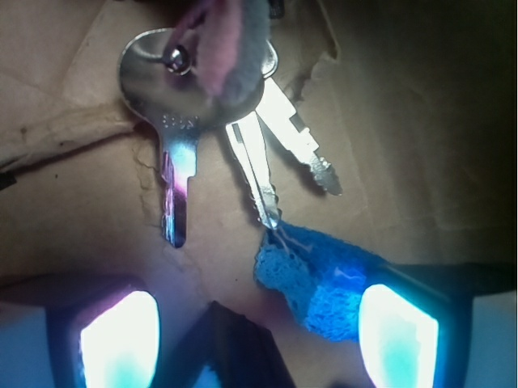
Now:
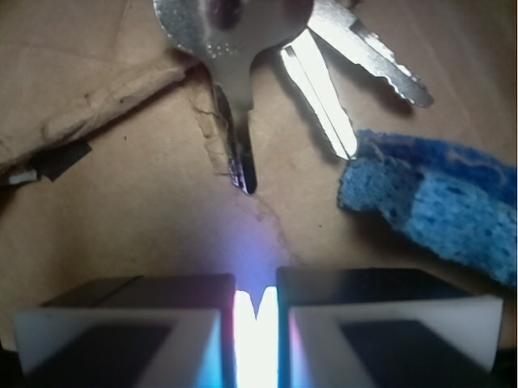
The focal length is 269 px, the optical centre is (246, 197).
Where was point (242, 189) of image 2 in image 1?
[170, 242]
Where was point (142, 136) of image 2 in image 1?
[75, 177]
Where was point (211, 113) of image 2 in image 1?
[152, 167]
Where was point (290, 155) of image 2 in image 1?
[219, 215]
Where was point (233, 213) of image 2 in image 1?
[158, 263]
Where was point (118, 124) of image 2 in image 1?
[52, 161]
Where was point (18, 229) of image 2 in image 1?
out of view
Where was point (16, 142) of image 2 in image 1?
out of view
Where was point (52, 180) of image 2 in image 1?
out of view
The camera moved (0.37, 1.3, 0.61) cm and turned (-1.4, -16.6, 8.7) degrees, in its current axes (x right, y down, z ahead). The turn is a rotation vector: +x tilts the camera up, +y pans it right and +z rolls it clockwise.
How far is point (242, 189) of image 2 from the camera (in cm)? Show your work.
Match in image 1: (170, 242)
Lens distortion: small
Without the rotation = (170, 242) rotated by (1.4, 16.6, -8.7) degrees = (257, 239)
Parallax in y = 239 - 189 = 50 px
Pixels from centre = 239 - 197 = 42 px
Depth = (focal length × move down - pixels from centre × move ahead) / parallax = (269 × 1.3 - 42 × 0.61) / 50 = (349.7 - 25.62) / 50 = 324.08 / 50 = 6.5 cm
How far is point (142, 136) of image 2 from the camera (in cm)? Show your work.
Match in image 1: (75, 177)
Lens distortion: too large to triangulate
Estimated depth ≈ 6.3 cm
